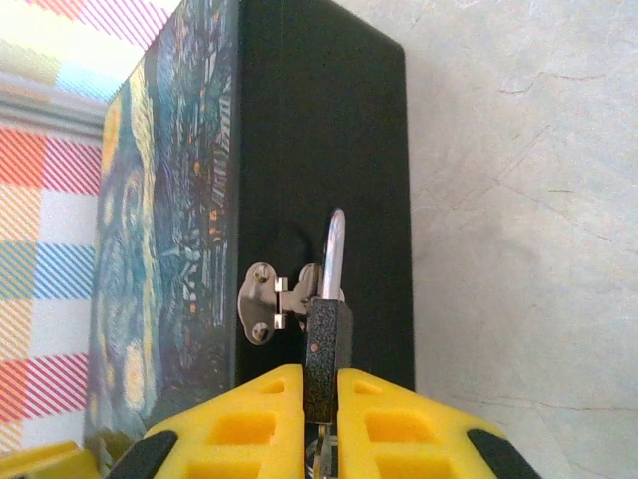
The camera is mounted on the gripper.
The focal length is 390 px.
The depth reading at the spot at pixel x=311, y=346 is 0.091 m.
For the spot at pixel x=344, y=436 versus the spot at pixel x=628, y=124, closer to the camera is the spot at pixel x=344, y=436.
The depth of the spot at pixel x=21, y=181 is 0.601 m.
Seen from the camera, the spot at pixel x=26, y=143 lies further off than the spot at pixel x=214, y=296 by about 0.493 m.
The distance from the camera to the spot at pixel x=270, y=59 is 0.123 m.
